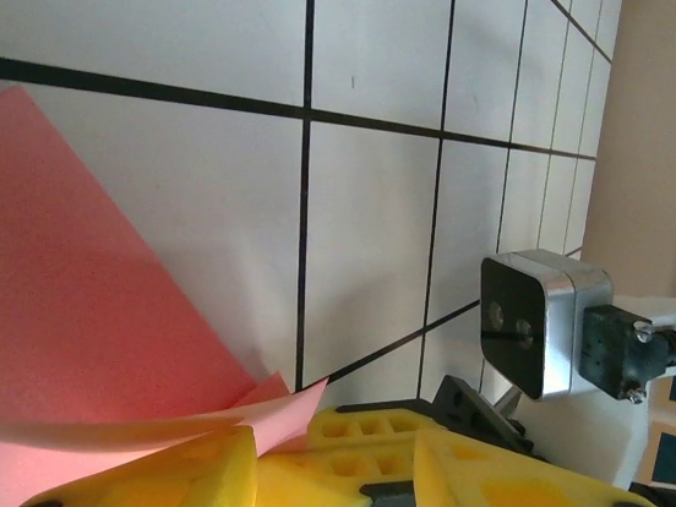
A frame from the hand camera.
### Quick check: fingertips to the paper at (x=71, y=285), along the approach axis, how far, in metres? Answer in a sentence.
Depth-wise, along the approach, the paper at (x=71, y=285) lies in front of the fingers by 0.027 metres.

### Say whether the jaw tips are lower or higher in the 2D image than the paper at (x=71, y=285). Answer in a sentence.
The jaw tips are lower in the 2D image.

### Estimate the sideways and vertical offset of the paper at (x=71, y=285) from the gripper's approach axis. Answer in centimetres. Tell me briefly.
Move 5.9 centimetres to the left and 2.2 centimetres up.

